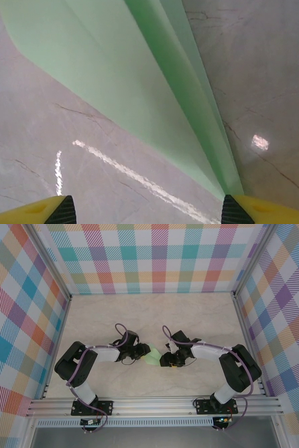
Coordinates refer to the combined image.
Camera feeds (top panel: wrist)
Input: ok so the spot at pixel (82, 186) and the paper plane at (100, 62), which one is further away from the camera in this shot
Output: Looks like the spot at pixel (82, 186).
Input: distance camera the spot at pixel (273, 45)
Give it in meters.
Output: The spot at pixel (273, 45) sits about 0.075 meters away.
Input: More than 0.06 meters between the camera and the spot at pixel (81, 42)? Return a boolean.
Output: true
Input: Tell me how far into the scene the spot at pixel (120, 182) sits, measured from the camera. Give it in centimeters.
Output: The depth is 13.2 centimeters.
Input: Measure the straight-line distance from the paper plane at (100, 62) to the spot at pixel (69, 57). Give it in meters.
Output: About 0.020 meters apart.
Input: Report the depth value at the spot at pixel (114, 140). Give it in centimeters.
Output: I'd estimate 12.4 centimeters.
